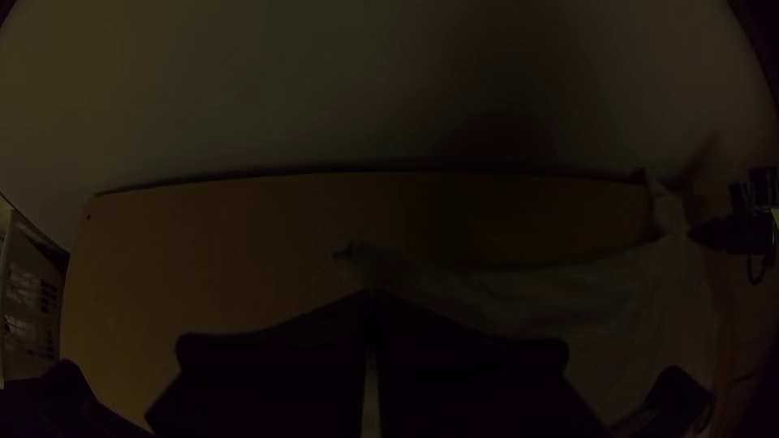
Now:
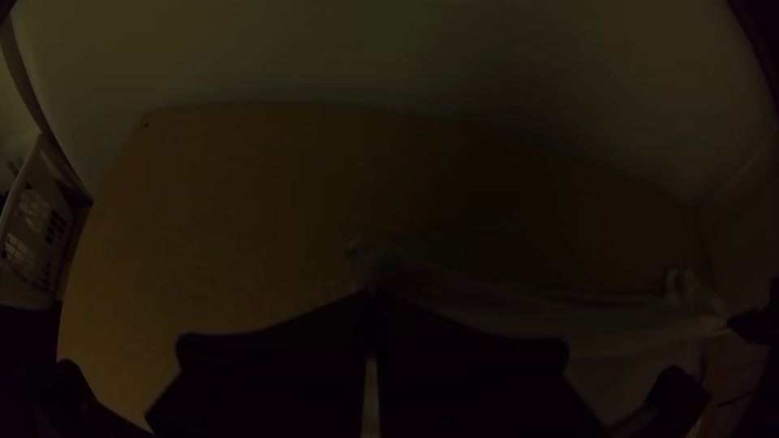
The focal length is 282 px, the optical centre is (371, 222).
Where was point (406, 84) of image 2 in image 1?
[351, 132]
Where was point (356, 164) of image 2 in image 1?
[295, 264]
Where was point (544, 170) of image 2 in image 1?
[544, 215]
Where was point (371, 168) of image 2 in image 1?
[313, 267]
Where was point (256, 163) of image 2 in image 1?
[187, 272]
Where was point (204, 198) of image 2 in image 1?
[147, 318]
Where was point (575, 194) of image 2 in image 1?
[582, 237]
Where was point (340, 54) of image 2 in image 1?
[254, 113]
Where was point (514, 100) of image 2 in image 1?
[501, 126]
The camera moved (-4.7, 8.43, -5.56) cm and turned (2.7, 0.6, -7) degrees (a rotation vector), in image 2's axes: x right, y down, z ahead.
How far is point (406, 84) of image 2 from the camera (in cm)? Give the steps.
Same point in image 1: (351, 132)
Lens distortion: too large to triangulate
Depth ≈ 27.3 cm
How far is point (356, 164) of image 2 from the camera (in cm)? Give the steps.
Same point in image 1: (295, 264)
Lens distortion: small
Corrected for the turn = (295, 264) rotated by (-2.7, -0.6, 7) degrees = (286, 268)
Disparity in y = 268 - 164 = 104 px
Pixels from centre = 268 - 222 = 46 px
Depth = (focal length * move down - pixels from centre * move ahead) / disparity = (282 * 8.43 - 46 * (-5.56)) / 104 = (2377.26 - (-255.76)) / 104 = 2633.02 / 104 = 25.3 cm
